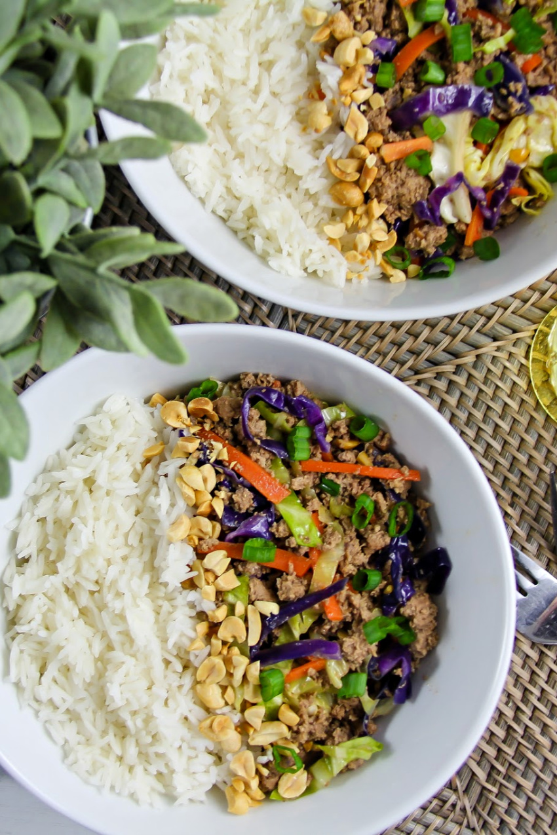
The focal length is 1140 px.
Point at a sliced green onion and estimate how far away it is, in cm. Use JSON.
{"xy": [388, 628], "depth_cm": 50.3}
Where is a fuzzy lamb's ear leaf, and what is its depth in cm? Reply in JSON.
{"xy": [158, 118], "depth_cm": 37.4}
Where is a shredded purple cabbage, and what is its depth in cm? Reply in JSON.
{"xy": [443, 103], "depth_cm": 50.9}
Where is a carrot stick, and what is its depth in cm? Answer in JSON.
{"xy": [358, 470], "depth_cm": 50.7}
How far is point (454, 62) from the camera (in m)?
0.512
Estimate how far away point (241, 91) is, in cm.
51.4
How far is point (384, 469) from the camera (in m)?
0.510
